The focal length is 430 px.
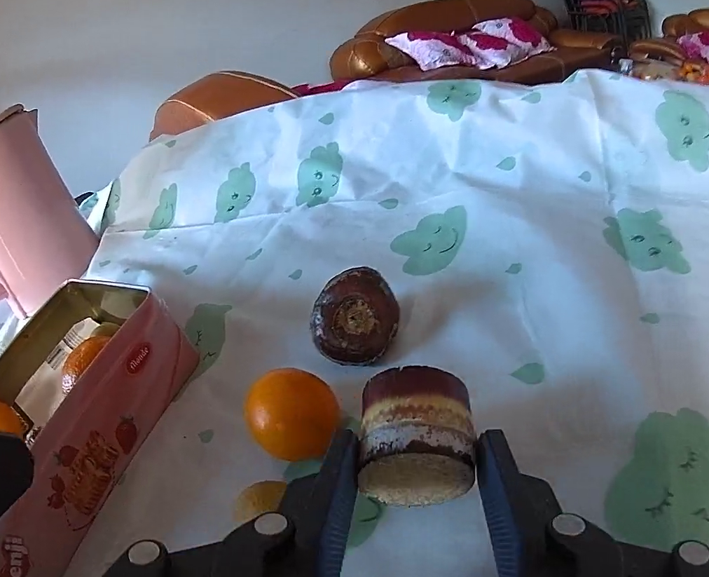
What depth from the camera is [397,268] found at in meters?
0.24

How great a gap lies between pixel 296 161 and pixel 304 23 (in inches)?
97.71

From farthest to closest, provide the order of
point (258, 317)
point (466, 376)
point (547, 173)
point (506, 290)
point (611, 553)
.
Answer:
point (547, 173) → point (258, 317) → point (506, 290) → point (466, 376) → point (611, 553)

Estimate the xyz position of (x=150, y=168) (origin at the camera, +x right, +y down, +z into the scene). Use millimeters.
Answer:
(-232, -138, 436)

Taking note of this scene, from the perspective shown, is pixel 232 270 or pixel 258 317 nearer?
pixel 258 317

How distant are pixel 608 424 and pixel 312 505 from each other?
10.5 cm

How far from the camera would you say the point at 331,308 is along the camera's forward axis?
0.18m

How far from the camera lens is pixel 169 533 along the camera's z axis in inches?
5.67

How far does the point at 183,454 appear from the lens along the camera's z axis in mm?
176

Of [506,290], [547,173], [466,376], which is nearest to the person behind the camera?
[466,376]

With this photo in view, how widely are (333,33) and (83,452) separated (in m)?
2.82

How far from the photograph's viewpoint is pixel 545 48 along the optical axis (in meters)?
2.45

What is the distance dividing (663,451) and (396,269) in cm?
16.4

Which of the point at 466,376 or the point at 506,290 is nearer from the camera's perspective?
the point at 466,376

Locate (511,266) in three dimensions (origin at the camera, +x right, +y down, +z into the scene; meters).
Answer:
(0.078, -0.012, 0.206)

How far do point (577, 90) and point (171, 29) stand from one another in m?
2.41

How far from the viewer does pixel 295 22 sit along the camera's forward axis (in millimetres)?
2255

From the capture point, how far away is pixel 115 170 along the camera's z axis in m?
2.06

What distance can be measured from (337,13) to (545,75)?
1.35 m

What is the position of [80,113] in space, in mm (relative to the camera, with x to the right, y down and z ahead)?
(-1483, -955, 1820)

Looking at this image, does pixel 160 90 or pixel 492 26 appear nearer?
pixel 160 90

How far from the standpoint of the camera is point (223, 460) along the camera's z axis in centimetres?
16.6

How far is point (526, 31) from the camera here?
243.4 centimetres
